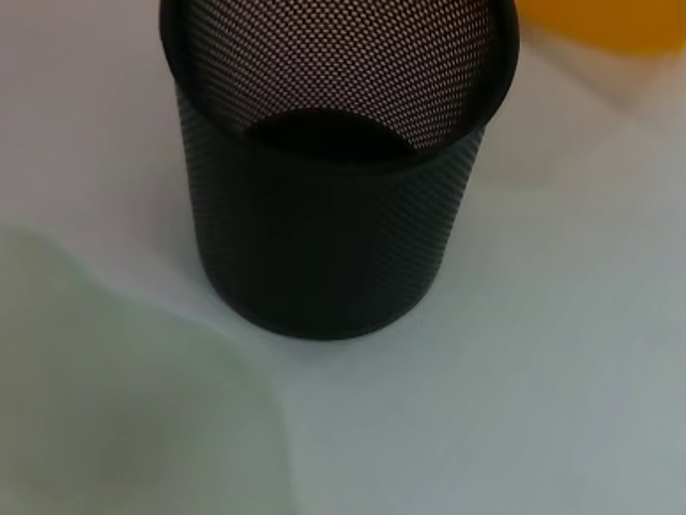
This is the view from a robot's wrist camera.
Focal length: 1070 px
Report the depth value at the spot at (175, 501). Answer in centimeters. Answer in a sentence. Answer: The distance from the camera to the spot at (175, 501) is 28.8 centimeters.
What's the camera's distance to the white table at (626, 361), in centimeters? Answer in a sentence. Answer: The white table at (626, 361) appears at a camera distance of 33.3 centimeters.
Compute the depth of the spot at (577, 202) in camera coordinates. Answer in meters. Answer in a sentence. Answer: Relative to the camera, the spot at (577, 202) sits at a depth of 0.357 meters.
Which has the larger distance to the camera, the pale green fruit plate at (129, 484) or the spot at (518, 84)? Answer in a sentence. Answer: Out of the pale green fruit plate at (129, 484) and the spot at (518, 84), the one further from the camera is the spot at (518, 84).
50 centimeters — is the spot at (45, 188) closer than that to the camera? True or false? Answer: True.
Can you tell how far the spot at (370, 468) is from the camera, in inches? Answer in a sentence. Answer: The spot at (370, 468) sits 12.4 inches from the camera.
